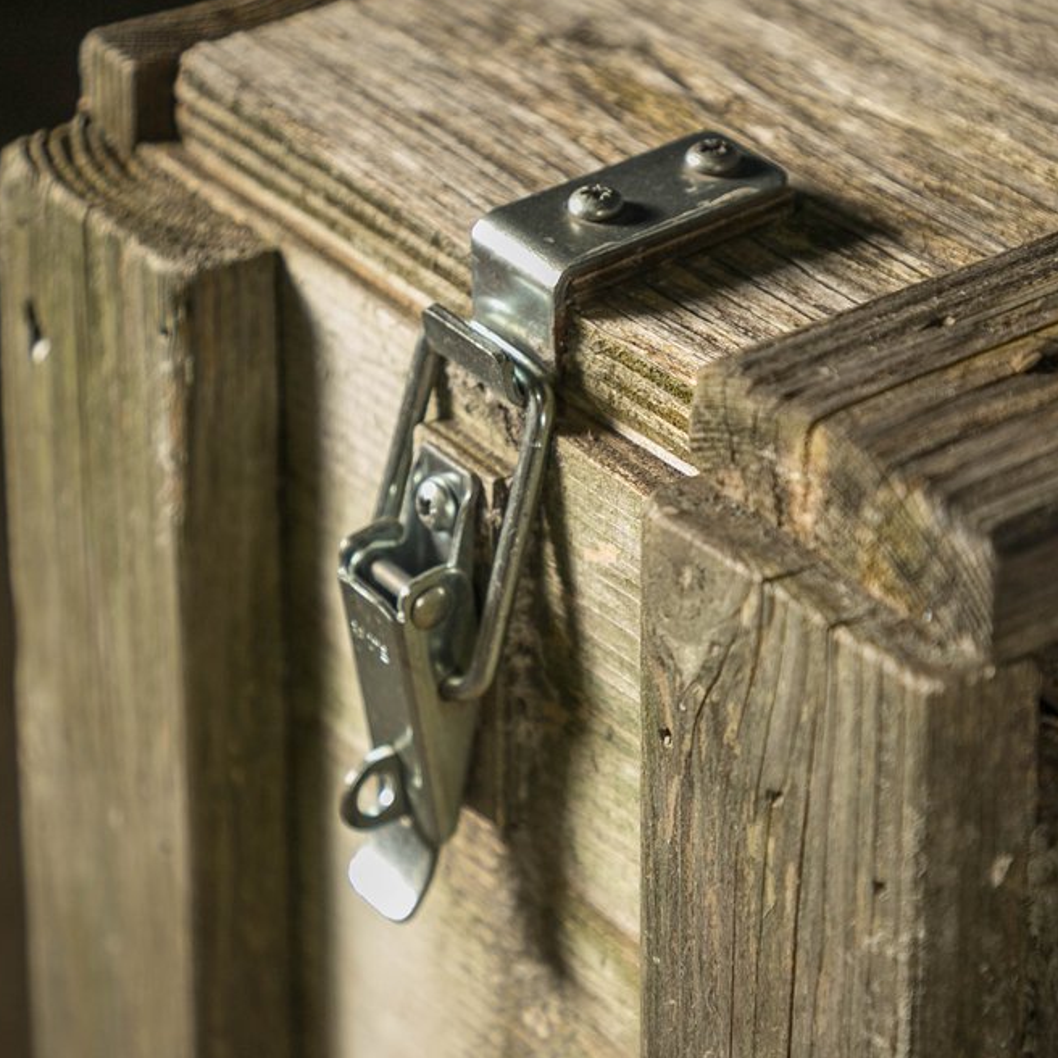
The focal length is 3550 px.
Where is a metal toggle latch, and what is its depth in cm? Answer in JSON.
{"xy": [442, 494], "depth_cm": 47.0}
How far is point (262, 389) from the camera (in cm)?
50.7
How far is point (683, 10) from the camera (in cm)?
52.2
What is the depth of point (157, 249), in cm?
49.8
